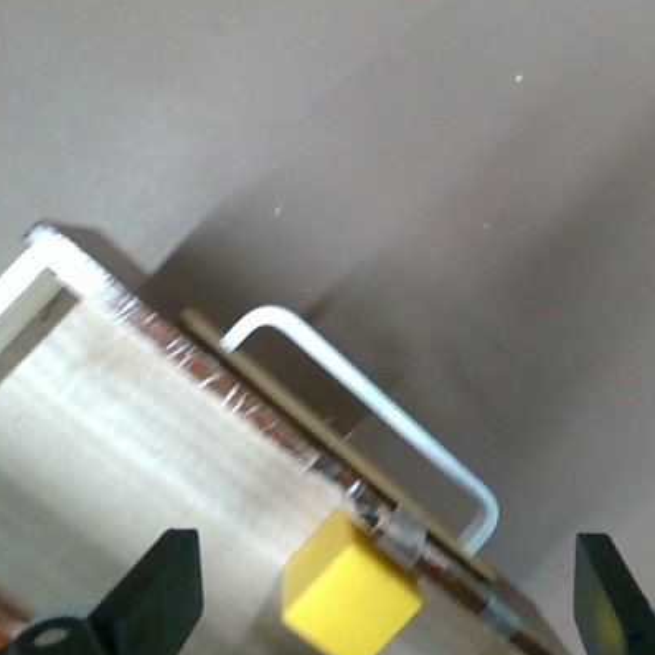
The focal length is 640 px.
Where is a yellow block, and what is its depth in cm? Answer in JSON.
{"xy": [350, 598], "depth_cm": 30.0}
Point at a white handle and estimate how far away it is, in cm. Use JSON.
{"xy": [274, 317], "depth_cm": 29.4}
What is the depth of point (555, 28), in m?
0.442
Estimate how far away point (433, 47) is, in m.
0.430
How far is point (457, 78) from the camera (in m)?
0.436
